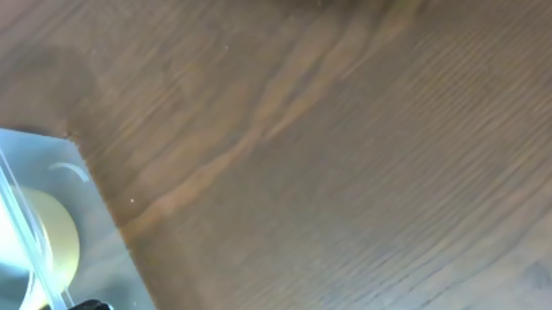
Query: Tell me how far into the scene the spot at pixel (219, 286) sits, measured from the camera. (in inches) Just the number.
Result: 13.6
Query: As seen in the photo, which lies farther from the camera: the spot at pixel (85, 285) or the spot at pixel (3, 158)?
Result: spot at pixel (85, 285)
Query: What is the distance between the camera and the spot at pixel (146, 276)? (in inches) Just the number.
Result: 14.4
Query: depth from camera for the spot at pixel (433, 132)
(in inches) Just the number.
Result: 11.7
